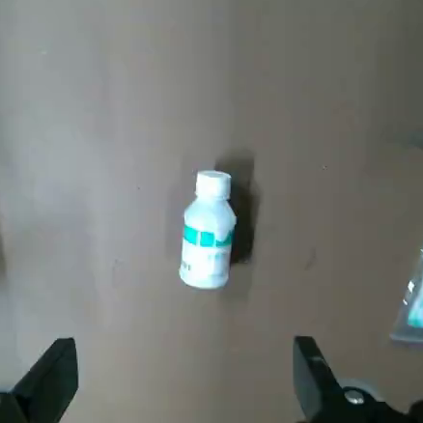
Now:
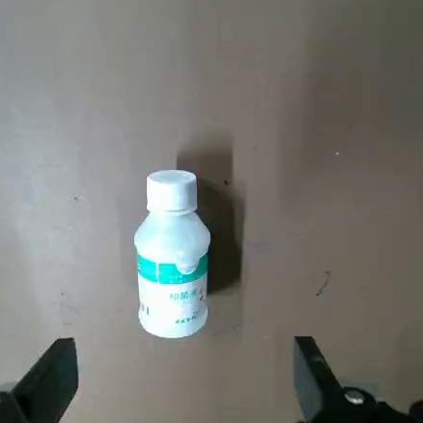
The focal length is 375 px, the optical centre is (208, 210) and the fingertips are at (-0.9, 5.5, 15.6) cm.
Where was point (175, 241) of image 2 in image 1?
[214, 217]
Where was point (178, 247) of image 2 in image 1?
[216, 221]
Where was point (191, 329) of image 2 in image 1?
[218, 283]
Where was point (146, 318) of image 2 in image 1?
[185, 272]
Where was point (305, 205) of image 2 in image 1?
[302, 202]
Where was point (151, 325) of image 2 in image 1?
[188, 278]
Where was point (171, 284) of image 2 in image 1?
[208, 247]
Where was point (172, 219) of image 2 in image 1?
[213, 202]
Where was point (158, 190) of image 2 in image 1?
[207, 181]
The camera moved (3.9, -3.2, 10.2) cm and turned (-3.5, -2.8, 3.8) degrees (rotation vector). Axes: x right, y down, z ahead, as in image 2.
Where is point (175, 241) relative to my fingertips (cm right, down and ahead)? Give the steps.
Same point in image 1: (214, 217)
Lens distortion: small
Corrected for the turn = (214, 217) rotated by (3.5, 2.8, -3.8) degrees = (232, 193)
Shift in x = 232 − 175 = 57 px
Pixels from centre = 232 − 208 = 24 px
Depth = (focal length × move right − pixels from centre × move ahead) / shift = (375 × 3.9 − 24 × 10.2) / 57 = (1462.5 − 244.8) / 57 = 1217.7 / 57 = 21.4 cm
Right of the camera = (x − centre x) × depth / focal length = (175 − 208) × 21.4 / 375 = -1.9 cm
Down from the camera = (y − centre y) × depth / focal length = (241 − 210) × 21.4 / 375 = 1.8 cm
Offset = (right, down, depth) − fingertips = (-1.9, 1.8, 21.4) − (-0.9, 5.5, 15.6) = (-1.0, -3.7, 5.8) cm
Would the fingertips close on that exact spot? no
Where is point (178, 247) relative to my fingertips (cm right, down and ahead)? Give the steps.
Same point in image 1: (216, 221)
Lens distortion: small
Corrected for the turn = (216, 221) rotated by (3.5, 2.8, -3.8) degrees = (234, 197)
Shift in x = 234 − 178 = 56 px
Pixels from centre = 234 − 208 = 26 px
Depth = (focal length × move right − pixels from centre × move ahead) / shift = (375 × 3.9 − 26 × 10.2) / 56 = (1462.5 − 265.2) / 56 = 1197.3 / 56 = 21.4 cm
Right of the camera = (x − centre x) × depth / focal length = (178 − 208) × 21.4 / 375 = -1.7 cm
Down from the camera = (y − centre y) × depth / focal length = (247 − 210) × 21.4 / 375 = 2.1 cm
Offset = (right, down, depth) − fingertips = (-1.7, 2.1, 21.4) − (-0.9, 5.5, 15.6) = (-0.8, -3.4, 5.8) cm
Would the fingertips close on that exact spot? no
